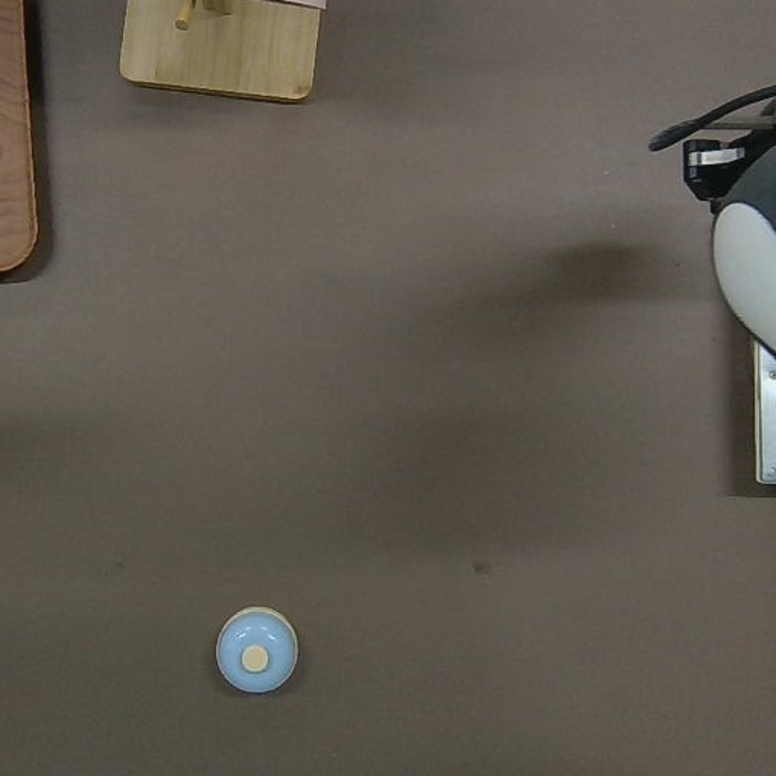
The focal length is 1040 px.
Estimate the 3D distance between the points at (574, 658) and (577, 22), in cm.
52.5
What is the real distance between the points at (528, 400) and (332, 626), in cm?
24.1
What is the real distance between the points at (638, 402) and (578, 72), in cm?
28.1
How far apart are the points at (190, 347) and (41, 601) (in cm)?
23.6
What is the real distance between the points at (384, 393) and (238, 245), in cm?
17.0
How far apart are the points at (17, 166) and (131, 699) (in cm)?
43.7
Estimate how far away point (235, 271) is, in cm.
85.6
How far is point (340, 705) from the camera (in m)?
0.828
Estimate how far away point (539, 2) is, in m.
0.880
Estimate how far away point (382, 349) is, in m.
0.851
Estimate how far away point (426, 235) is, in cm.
85.5
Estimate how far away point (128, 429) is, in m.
0.844
